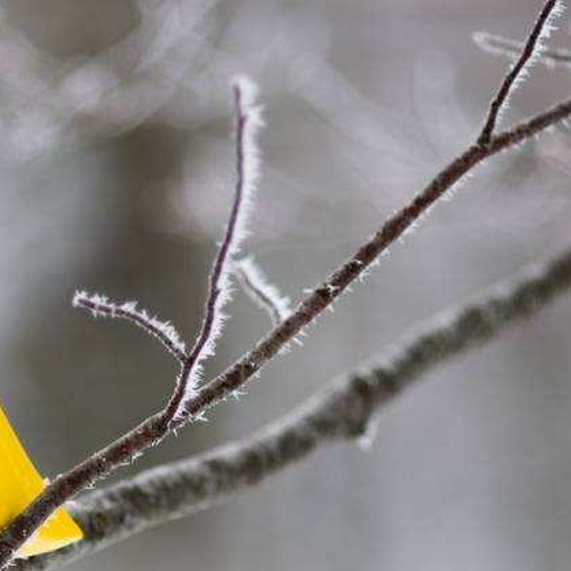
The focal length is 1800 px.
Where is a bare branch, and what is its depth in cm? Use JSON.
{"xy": [227, 244], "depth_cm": 49.3}
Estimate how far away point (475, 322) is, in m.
0.74
